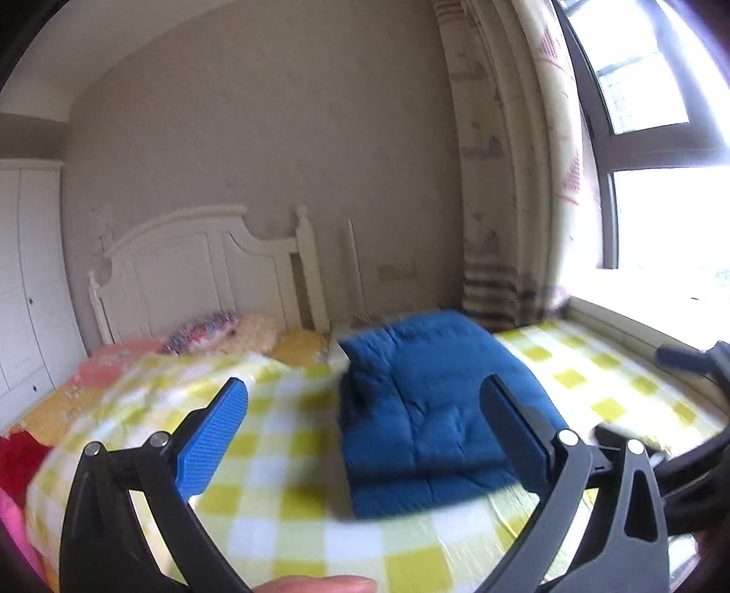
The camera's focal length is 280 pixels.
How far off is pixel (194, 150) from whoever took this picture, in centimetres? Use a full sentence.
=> The distance between the lens and pixel (194, 150) is 106.2 cm.
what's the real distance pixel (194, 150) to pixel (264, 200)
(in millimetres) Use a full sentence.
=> The vector from pixel (194, 150) to pixel (264, 200) has a length of 496 mm.
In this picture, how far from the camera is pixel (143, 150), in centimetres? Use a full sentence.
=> From where the picture was taken, pixel (143, 150) is about 101.9 cm away.
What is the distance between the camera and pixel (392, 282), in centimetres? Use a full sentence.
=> Measured from the camera, pixel (392, 282) is 128.2 cm away.
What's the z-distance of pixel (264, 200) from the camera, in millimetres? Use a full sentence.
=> The range from the camera to pixel (264, 200) is 1157 mm.
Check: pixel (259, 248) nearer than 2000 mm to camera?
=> yes
